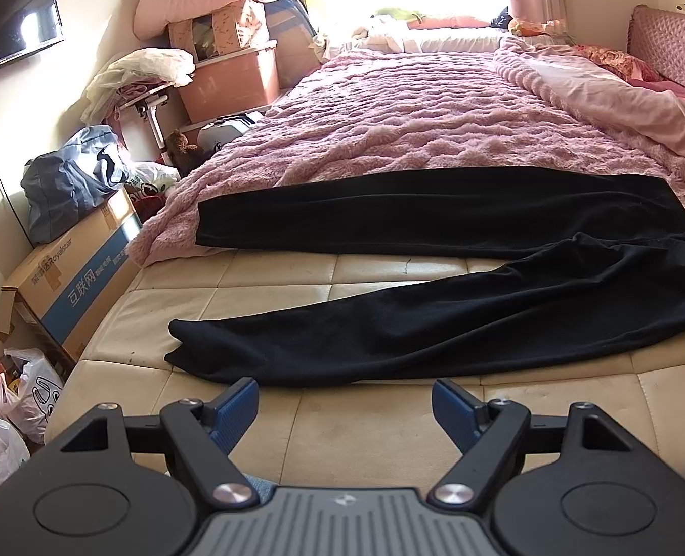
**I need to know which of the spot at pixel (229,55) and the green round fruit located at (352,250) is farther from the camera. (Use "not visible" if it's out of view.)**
not visible

